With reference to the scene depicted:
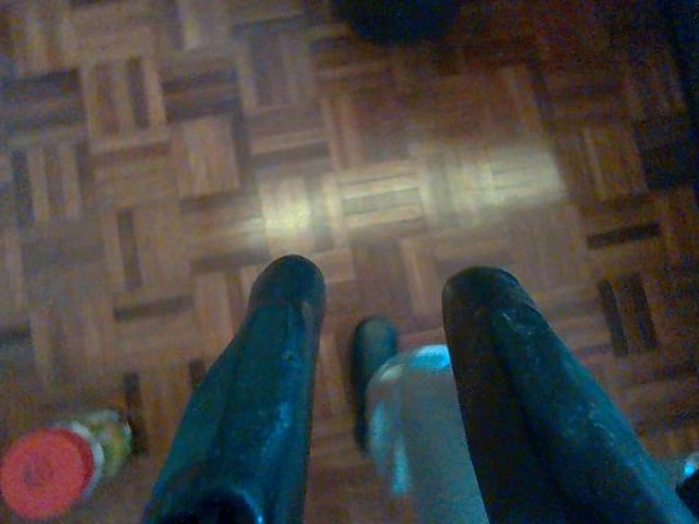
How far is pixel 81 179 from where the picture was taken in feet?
2.251

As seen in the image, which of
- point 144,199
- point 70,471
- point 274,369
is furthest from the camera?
point 144,199

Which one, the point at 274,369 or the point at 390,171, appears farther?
the point at 390,171

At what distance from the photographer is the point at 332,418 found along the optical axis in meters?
0.663

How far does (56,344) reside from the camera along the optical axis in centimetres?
66.8

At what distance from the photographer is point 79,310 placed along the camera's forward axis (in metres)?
0.679

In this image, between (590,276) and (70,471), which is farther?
(590,276)

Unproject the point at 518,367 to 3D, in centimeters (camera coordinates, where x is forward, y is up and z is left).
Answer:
(6.5, -1.6, -2.5)

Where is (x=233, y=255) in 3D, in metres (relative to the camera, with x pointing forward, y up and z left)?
(0.680, 0.009, 0.179)

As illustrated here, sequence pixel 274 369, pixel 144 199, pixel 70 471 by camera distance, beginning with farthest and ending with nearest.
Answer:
pixel 144 199 → pixel 70 471 → pixel 274 369

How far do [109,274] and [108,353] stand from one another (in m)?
0.120

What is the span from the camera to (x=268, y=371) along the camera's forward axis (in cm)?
6.2

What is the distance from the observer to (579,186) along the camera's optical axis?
2.322 feet

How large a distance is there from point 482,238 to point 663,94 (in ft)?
1.306

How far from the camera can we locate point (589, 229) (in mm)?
700

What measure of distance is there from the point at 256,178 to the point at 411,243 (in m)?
0.263

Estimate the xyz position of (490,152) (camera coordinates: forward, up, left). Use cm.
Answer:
(70.7, 17.6, -22.8)

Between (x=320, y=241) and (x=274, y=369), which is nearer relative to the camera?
(x=274, y=369)

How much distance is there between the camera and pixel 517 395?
0.062m

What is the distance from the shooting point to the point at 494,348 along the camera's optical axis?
7.1 cm

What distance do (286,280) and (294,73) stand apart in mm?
698

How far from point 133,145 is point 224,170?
149 mm

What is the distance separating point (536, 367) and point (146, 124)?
0.757 metres
